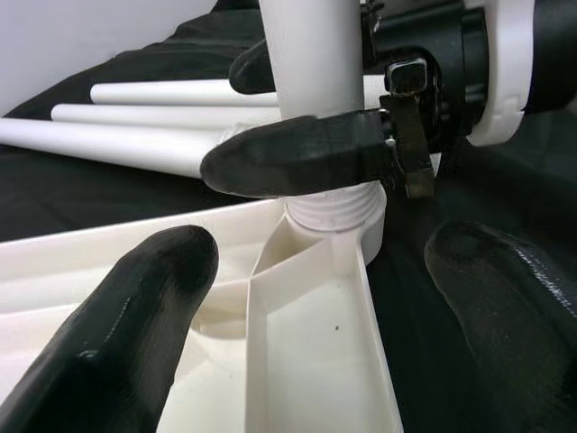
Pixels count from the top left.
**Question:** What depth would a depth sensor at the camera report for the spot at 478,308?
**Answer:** The scene depth at the spot at 478,308 is 0.080 metres.

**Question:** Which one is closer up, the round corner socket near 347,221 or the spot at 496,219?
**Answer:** Comparing the round corner socket near 347,221 and the spot at 496,219, the smaller distance from the camera belongs to the round corner socket near 347,221.

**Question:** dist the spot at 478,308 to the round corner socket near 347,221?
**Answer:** In the real scene, the spot at 478,308 and the round corner socket near 347,221 are separated by 0.114 metres, point to point.

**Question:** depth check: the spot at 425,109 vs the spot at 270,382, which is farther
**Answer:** Comparing how far the spot at 425,109 and the spot at 270,382 are from the camera, the farther is the spot at 270,382.

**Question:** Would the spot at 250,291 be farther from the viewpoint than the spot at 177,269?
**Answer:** yes

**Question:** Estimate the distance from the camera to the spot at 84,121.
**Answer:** The depth of the spot at 84,121 is 0.383 metres.

